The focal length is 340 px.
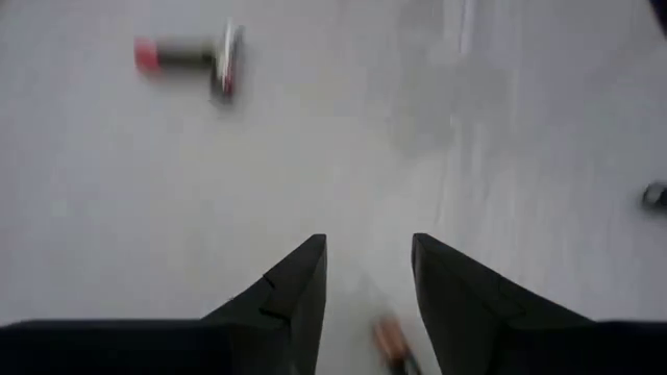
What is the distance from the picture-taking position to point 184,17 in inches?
9.38

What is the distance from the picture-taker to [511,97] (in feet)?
0.735

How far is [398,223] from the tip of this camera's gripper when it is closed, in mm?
87

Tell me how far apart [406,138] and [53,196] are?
210 mm

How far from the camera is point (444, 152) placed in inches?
8.21

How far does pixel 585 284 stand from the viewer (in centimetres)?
18.4

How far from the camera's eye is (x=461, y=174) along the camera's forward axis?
20.4 centimetres

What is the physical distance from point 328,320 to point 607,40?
277mm

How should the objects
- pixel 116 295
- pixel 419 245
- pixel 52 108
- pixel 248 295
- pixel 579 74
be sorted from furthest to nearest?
pixel 579 74 → pixel 52 108 → pixel 116 295 → pixel 419 245 → pixel 248 295

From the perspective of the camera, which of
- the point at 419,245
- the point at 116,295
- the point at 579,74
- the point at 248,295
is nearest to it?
the point at 248,295

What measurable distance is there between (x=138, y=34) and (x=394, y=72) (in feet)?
0.587

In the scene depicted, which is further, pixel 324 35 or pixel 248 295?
pixel 324 35

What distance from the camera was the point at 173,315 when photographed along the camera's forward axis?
17.3cm

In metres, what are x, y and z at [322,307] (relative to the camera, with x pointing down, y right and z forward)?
(0.033, -0.004, 0.094)

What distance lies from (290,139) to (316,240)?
0.120m

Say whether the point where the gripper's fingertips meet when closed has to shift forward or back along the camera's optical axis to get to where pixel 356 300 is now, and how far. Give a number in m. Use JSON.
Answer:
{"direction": "forward", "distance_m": 0.068}

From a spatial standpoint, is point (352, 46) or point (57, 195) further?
point (352, 46)

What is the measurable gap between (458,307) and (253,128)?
6.69 inches

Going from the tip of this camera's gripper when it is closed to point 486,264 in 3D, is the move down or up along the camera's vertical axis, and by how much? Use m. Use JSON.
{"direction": "down", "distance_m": 0.022}

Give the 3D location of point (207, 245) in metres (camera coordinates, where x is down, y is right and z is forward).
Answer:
(0.030, -0.070, 0.185)

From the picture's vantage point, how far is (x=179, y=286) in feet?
0.582

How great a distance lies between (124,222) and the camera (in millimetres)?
188

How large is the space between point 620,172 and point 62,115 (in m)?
0.351

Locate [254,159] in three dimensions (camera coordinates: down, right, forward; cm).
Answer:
(-1.8, -4.9, 20.3)

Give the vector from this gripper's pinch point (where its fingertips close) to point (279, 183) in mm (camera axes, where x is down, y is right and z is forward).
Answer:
(-23, -43, 89)

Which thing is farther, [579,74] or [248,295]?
[579,74]

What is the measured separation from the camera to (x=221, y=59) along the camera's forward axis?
0.211 m
